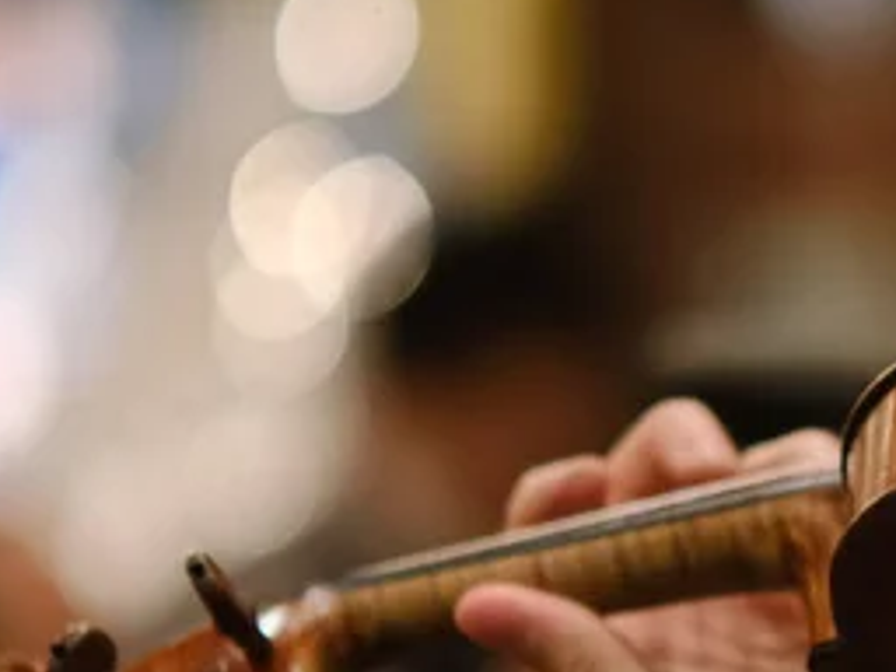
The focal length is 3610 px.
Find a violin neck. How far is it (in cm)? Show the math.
Pixel: (617, 561)
Edges: (341, 607), (845, 519)
Size in the image = sqrt((845 - 341)**2 + (607 - 519)**2) = 512 px
Actual size ~ 12.3 cm
Depth = focal length * actual size / size in the image = 3610 * 12.3 / 512 = 86.7 cm
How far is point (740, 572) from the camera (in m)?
0.86
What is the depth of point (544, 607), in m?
0.86
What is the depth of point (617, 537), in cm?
87.0
